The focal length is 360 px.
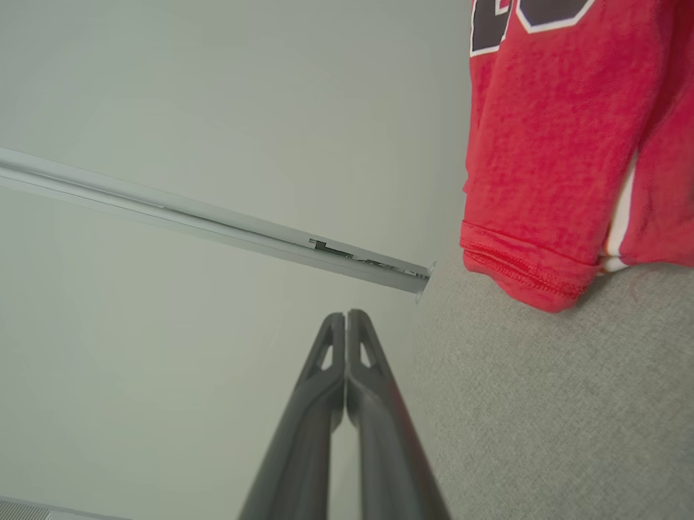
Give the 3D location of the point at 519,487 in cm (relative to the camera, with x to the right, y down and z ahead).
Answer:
(9.4, 12.3, 18.4)

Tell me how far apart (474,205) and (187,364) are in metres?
0.800

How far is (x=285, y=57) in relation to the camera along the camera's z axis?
24.61 inches

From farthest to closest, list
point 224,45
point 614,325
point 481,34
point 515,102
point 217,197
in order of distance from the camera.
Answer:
point 217,197
point 224,45
point 481,34
point 515,102
point 614,325

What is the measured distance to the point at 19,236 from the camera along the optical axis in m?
0.701

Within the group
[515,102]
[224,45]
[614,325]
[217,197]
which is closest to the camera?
[614,325]

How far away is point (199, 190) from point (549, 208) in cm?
64.5

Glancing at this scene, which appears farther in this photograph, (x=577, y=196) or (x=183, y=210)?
(x=183, y=210)

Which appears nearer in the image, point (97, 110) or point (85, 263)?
point (97, 110)

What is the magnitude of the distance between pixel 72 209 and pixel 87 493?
84.6 cm

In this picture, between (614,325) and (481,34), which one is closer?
(614,325)

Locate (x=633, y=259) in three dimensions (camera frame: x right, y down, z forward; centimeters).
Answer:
(13.1, 0.0, 16.4)

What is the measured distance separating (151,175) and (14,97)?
0.855 ft

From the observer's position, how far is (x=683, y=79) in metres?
0.159

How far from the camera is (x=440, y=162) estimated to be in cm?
69.8

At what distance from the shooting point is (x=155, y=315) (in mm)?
776

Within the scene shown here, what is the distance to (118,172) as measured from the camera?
26.52 inches

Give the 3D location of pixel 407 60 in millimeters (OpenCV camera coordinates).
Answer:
(101, -340, 636)

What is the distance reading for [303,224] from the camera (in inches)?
28.63

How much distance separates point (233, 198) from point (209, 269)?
0.540 ft

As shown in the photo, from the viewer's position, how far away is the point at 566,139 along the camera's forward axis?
18.3cm

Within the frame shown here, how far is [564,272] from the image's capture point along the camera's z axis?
0.185m

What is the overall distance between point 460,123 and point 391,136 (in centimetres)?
12.8
